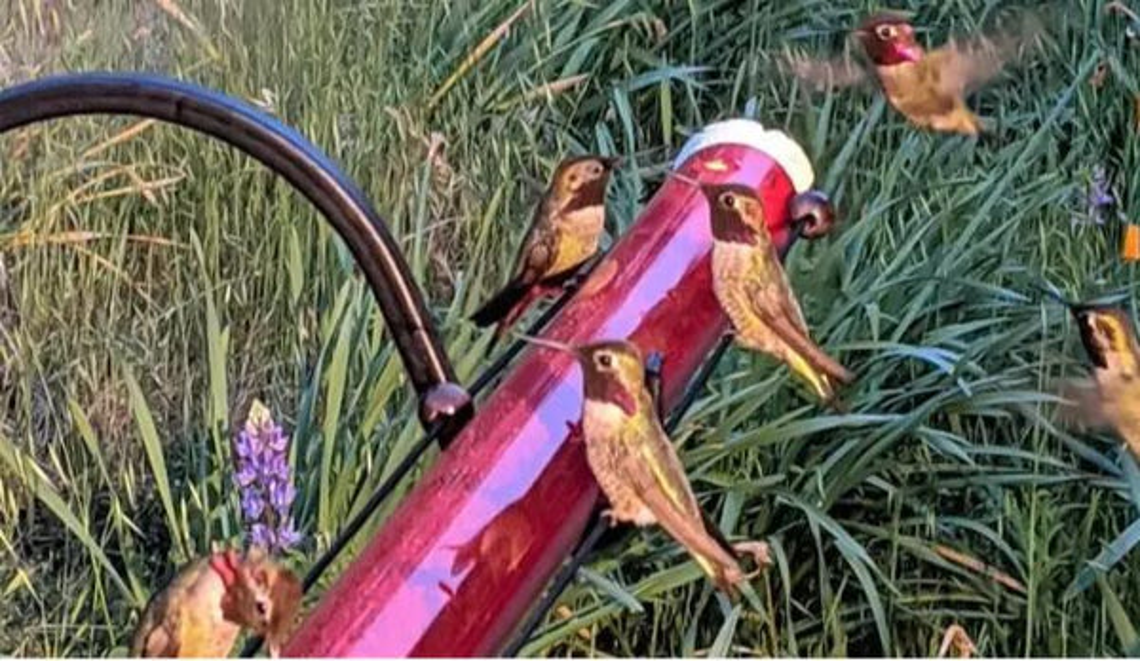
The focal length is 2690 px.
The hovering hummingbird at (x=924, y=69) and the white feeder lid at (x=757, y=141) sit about 7.3 centimeters from each other.
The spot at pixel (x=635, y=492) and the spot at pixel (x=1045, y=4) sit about 26.2 centimeters from each other.
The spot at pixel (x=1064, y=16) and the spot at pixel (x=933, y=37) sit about 5.1 centimeters from each other.
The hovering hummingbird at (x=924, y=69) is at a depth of 104.2 centimeters.
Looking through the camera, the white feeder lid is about 102.9 centimeters away.
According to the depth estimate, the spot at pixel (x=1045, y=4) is 104.6 centimeters from the camera.
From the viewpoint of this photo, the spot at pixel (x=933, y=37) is 105.0 centimeters away.
